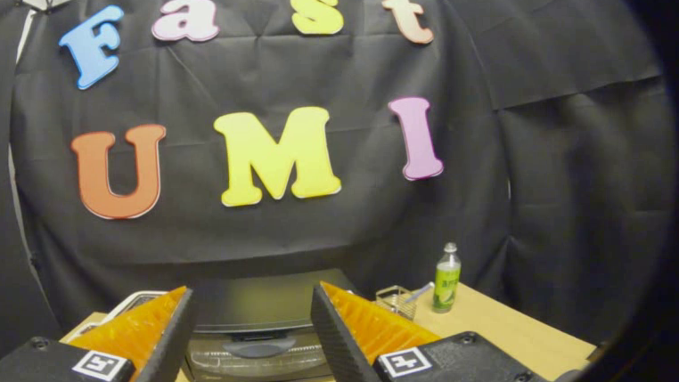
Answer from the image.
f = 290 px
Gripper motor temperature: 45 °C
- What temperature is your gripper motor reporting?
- 45 °C
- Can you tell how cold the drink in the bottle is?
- No, I can't tell the drink's temperature from a photo.
- How far is the point at column 215, row 134 from me, looking through this camera? No need to be exact.
- I'd say 76cm.
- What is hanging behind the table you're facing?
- A black cloth backdrop with colourful letters
- what's the real distance the point at column 199, row 207 to the point at column 104, row 279
No need to be exact.
- About 42cm, straight-line.
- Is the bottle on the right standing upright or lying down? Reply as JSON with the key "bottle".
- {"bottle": "upright"}
- How far is the small green bottle near column 446, row 279 from me, looking through this camera? No need to be exact.
- The depth is 63cm.
- How far into the scene is the point at column 67, row 259, counting from the camera? No need to be exact.
- Close to 60cm.
